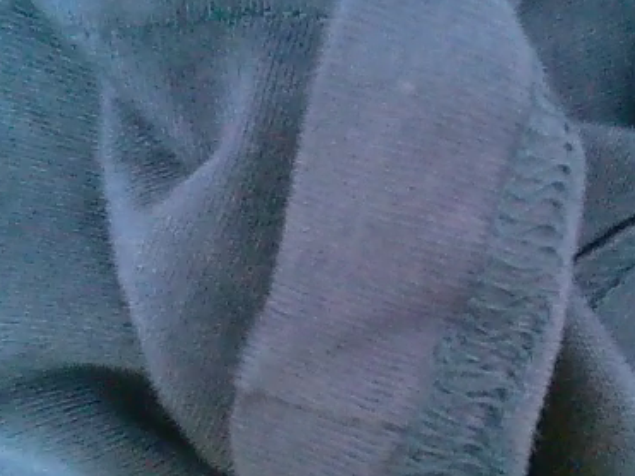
the spot at (536, 257) depth estimate ... 5.7 cm
distance between the spot at (154, 59) and the spot at (53, 84) ... 1.5 cm
the spot at (53, 84) depth from viewpoint ... 8.1 cm
